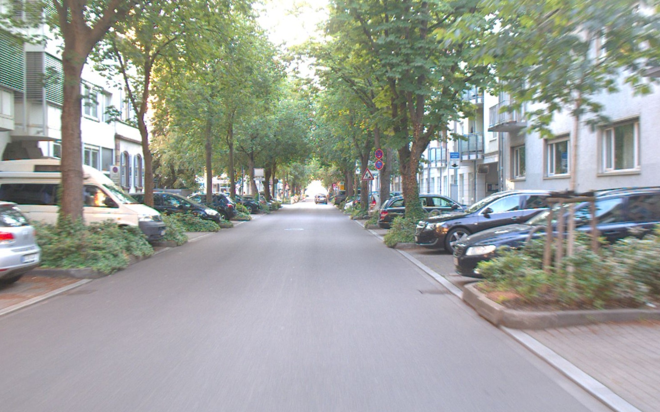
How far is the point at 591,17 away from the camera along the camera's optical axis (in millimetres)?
8257

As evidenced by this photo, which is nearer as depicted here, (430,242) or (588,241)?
(588,241)

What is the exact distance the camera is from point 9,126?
23.2 metres

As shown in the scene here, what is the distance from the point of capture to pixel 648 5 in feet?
28.8

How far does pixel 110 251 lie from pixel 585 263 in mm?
10196

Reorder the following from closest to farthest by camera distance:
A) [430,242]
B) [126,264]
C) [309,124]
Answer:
1. [126,264]
2. [430,242]
3. [309,124]

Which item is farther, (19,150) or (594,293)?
(19,150)

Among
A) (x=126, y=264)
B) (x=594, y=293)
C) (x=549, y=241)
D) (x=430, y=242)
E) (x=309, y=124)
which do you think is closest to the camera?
(x=594, y=293)

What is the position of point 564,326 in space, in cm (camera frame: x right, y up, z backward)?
(264, -129, -818)

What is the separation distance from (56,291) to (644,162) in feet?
50.5

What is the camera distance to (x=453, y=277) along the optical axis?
13464 mm

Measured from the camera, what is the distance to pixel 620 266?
859 centimetres

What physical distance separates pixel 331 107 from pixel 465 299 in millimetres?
30221

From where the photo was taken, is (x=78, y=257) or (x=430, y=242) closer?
(x=78, y=257)

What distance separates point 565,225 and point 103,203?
13.0 meters

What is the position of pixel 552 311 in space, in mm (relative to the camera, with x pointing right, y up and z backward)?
(2533, -1146, -8243)

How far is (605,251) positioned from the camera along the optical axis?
34.1 ft

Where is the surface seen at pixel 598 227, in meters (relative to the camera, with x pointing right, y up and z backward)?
(4.26, -0.33, -11.48)

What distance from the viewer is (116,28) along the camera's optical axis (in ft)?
51.0

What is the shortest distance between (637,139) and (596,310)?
13951 millimetres

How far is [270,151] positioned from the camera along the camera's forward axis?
231ft

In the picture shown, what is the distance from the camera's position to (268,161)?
238 feet

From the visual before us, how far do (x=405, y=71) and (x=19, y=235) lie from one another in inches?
461
